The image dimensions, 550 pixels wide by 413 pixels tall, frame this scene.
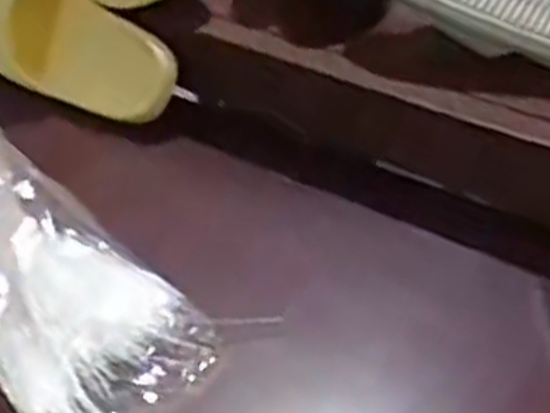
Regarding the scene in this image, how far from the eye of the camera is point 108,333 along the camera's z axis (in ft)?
1.887

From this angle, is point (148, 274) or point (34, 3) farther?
point (34, 3)

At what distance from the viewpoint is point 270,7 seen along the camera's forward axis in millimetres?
867

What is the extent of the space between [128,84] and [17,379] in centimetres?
33.3

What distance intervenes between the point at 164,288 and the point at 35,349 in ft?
0.302

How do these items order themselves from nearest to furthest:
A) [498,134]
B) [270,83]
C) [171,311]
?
[171,311] → [498,134] → [270,83]

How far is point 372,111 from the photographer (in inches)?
29.60

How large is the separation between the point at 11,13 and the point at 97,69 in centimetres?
10.0

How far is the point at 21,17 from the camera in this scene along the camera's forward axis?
834mm

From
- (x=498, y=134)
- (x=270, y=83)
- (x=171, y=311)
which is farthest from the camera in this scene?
(x=270, y=83)

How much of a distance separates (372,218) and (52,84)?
0.328 metres

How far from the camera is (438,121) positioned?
727 mm

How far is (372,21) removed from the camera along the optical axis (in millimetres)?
795

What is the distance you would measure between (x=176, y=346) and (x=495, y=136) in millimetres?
286

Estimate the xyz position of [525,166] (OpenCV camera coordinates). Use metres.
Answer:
(0.189, -0.030, 0.713)

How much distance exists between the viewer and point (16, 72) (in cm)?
86.8

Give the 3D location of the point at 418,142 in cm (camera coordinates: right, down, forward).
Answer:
(11.5, -5.1, 75.7)

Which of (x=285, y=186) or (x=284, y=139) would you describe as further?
(x=284, y=139)

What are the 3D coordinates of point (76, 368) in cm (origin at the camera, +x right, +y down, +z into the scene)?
(-12.1, 9.9, 55.9)

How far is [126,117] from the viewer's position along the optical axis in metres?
0.828

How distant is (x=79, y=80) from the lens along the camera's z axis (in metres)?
0.827

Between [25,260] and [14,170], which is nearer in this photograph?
[25,260]

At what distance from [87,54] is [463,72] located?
1.060ft
